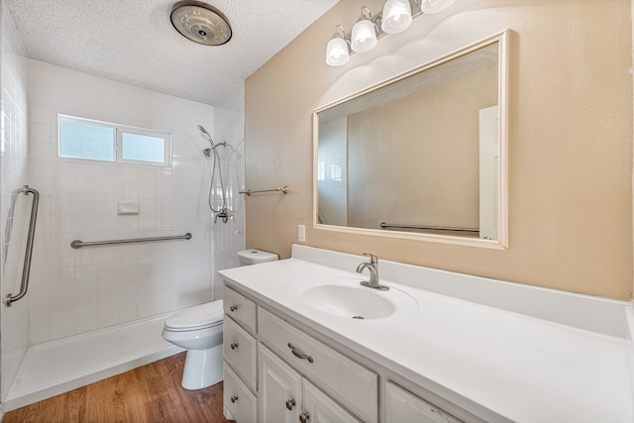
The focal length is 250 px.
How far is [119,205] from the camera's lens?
7.40 ft

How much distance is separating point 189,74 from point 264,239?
4.91ft

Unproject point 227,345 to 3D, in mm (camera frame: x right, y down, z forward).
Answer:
(-451, 673, 1273)

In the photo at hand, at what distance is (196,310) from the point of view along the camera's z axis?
1719 millimetres

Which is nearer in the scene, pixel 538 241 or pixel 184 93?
pixel 538 241

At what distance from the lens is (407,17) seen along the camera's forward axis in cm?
100

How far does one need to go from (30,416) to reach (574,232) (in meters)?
2.61

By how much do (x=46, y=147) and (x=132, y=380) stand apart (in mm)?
1845

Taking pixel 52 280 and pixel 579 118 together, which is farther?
pixel 52 280

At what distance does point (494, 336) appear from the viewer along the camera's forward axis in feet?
2.09

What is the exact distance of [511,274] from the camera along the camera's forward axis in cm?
81

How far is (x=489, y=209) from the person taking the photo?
89cm

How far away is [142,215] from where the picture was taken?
93.7 inches

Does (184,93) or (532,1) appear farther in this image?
(184,93)

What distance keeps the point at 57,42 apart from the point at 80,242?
1.45 metres

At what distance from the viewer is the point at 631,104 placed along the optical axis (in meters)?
0.63

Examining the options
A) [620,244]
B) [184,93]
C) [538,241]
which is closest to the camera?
[620,244]

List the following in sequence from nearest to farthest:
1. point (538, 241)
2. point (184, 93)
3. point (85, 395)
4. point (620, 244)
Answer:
point (620, 244) → point (538, 241) → point (85, 395) → point (184, 93)

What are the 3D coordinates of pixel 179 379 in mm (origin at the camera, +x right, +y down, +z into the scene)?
(-921, 1130, 1697)

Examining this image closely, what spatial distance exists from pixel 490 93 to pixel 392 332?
0.87 m

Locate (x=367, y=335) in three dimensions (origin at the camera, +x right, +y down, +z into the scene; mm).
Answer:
(128, 317, 648)

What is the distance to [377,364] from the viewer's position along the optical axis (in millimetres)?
596

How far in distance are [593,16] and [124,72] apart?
2767 mm
